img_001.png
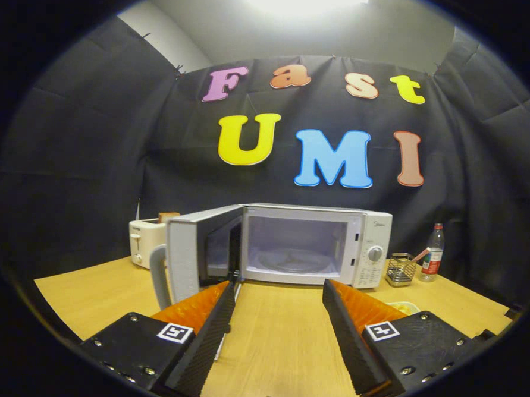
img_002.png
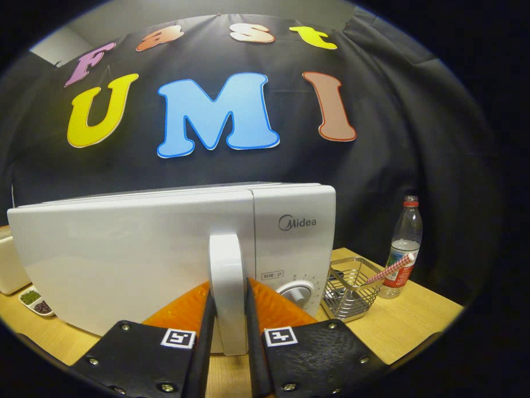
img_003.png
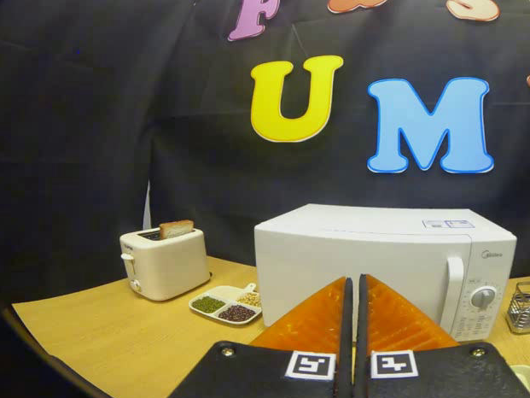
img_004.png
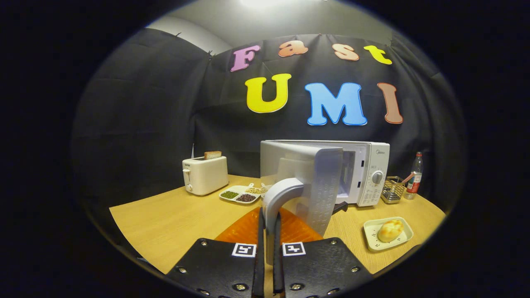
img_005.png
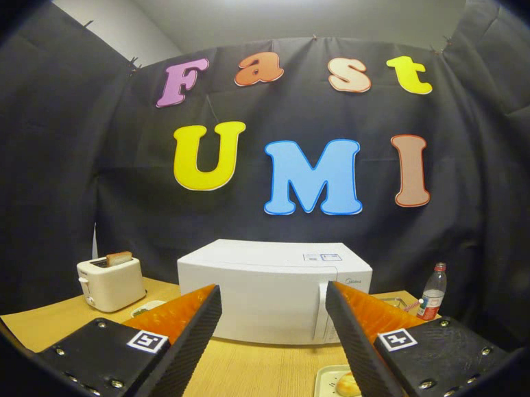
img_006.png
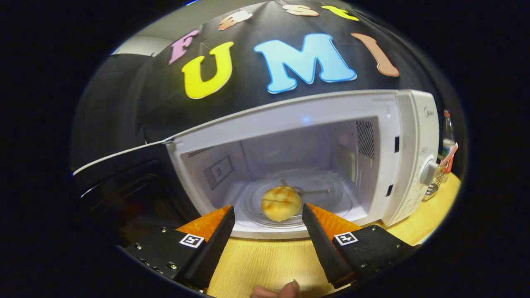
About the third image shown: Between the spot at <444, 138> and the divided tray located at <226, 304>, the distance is 703 millimeters.
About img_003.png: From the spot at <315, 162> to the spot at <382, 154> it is 187 millimeters.
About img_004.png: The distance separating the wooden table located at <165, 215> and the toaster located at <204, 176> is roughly 252 millimeters.
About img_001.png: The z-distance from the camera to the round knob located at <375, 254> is 404 millimeters.
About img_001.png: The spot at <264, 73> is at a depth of 929 millimeters.
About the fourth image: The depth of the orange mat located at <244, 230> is 90 millimeters.
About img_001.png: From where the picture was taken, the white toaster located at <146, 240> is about 507 millimeters away.
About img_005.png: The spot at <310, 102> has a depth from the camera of 791 millimeters.
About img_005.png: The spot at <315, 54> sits 817 millimeters from the camera.
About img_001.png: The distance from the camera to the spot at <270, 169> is 844 millimeters.
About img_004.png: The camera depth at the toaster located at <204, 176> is 508 millimeters.
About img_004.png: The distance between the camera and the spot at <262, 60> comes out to 772 millimeters.
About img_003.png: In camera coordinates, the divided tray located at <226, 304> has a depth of 579 millimeters.
